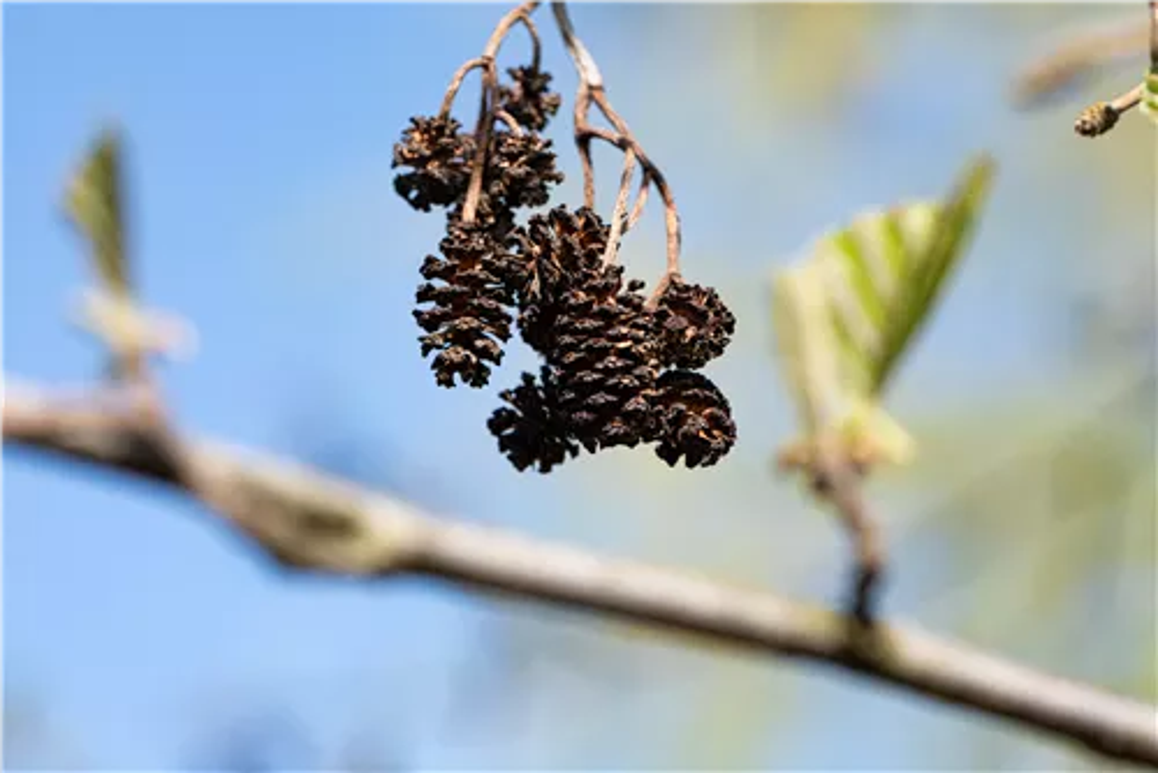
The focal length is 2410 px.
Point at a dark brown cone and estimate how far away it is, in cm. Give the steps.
Position in the image: (605, 364)
Opposite edges: (598, 276), (610, 445)
Apparent size = √((610 - 598)² + (445 - 276)²) = 169 px
Actual size ≈ 1.5 cm
Depth = focal length · actual size / apparent size = 2410 · 1.5 / 169 = 21.4 cm
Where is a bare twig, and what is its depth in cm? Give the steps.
Position in the image: (855, 524)
Opposite edges: (830, 443), (874, 621)
Apparent size = √((874 - 830)² + (621 - 443)²) = 183 px
Actual size ≈ 1.5 cm
Depth = focal length · actual size / apparent size = 2410 · 1.5 / 183 = 19.8 cm
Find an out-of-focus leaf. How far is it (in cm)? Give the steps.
Position in the image: (869, 311)
Opposite edges: (793, 454), (983, 156)
Apparent size = √((983 - 793)² + (454 - 156)²) = 353 px
Actual size ≈ 3.1 cm
Depth = focal length · actual size / apparent size = 2410 · 3.1 / 353 = 21.2 cm
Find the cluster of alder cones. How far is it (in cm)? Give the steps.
Position in the image: (552, 299)
Opposite edges: (418, 119), (691, 466)
Apparent size = √((691 - 418)² + (466 - 119)²) = 442 px
Actual size ≈ 4.1 cm
Depth = focal length · actual size / apparent size = 2410 · 4.1 / 442 = 22.4 cm
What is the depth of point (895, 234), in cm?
21.2
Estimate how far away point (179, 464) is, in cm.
15.1
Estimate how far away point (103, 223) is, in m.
0.168
